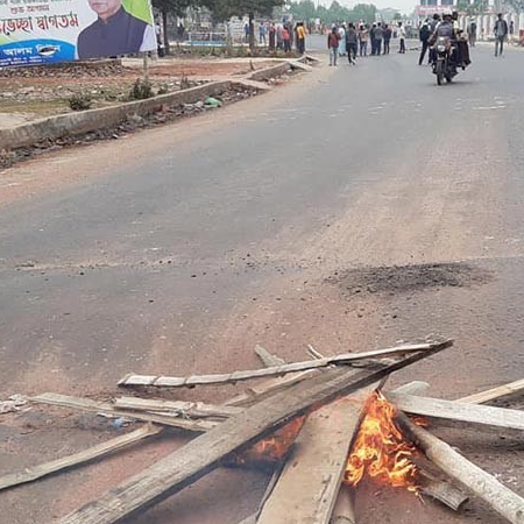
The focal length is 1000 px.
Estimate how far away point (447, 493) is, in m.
2.80
